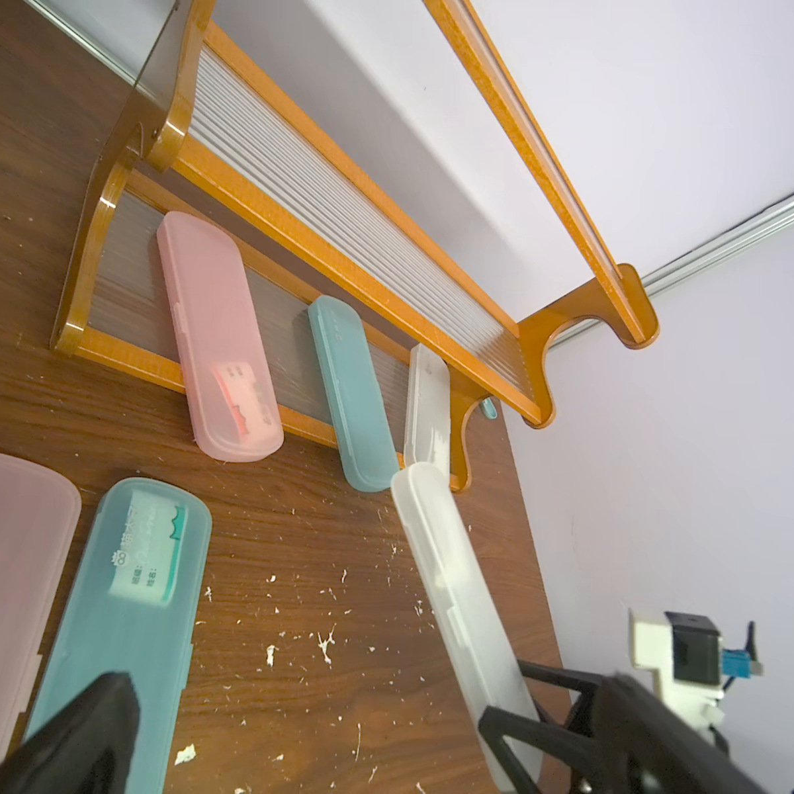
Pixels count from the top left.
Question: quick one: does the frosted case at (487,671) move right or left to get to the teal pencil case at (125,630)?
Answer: left

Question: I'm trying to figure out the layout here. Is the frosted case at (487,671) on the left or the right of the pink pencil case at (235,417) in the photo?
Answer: right

